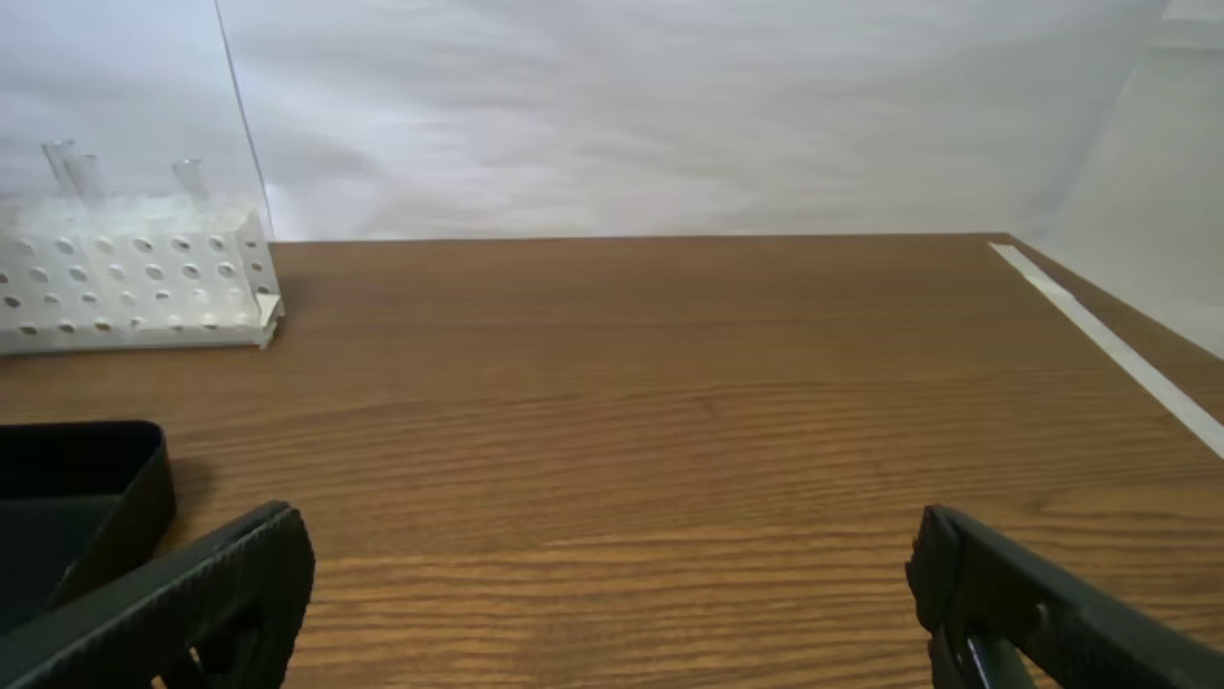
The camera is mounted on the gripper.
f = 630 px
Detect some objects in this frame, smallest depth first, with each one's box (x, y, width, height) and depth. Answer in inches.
1. black plastic tray: [0, 421, 176, 214]; 12.4 in
2. clear test tube: [42, 140, 36, 57]; 15.0 in
3. clear test tube: [65, 155, 40, 56]; 15.3 in
4. white test tube rack: [0, 153, 283, 201]; 15.4 in

